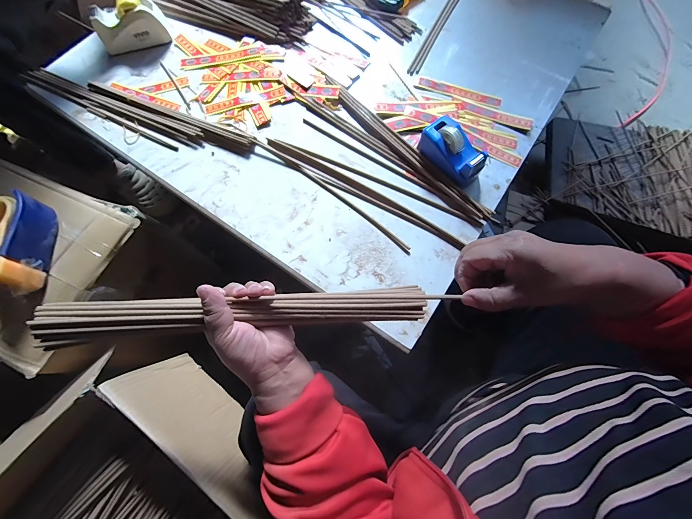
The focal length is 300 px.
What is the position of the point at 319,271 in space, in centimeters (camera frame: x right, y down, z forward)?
(-3.7, 1.7, 42.1)

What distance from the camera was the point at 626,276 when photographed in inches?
9.28

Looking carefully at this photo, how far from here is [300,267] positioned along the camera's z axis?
16.64 inches

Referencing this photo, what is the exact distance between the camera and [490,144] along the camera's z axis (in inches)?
19.00

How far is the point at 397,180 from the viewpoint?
464mm

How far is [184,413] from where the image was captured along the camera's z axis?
42.3cm

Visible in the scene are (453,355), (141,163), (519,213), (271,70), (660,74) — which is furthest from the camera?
(660,74)

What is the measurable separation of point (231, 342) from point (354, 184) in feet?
0.968

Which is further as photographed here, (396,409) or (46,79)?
(396,409)

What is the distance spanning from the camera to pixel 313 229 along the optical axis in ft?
1.447

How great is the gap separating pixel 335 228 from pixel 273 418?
26.1cm

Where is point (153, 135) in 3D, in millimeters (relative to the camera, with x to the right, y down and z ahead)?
(-316, -204, 489)

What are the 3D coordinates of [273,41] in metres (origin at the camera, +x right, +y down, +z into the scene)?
(-0.131, -0.395, 0.538)

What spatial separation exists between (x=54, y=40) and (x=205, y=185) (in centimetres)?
89.3

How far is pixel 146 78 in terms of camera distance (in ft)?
1.740

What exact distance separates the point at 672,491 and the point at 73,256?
67.3cm

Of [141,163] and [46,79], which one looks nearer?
[141,163]

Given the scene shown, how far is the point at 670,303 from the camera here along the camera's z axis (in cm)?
23.5

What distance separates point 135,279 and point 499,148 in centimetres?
65.8

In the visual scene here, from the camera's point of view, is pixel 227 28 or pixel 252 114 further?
pixel 227 28

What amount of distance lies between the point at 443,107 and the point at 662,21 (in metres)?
1.423

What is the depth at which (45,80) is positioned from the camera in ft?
1.717

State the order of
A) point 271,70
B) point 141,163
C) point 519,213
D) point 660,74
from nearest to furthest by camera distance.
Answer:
point 141,163, point 271,70, point 519,213, point 660,74
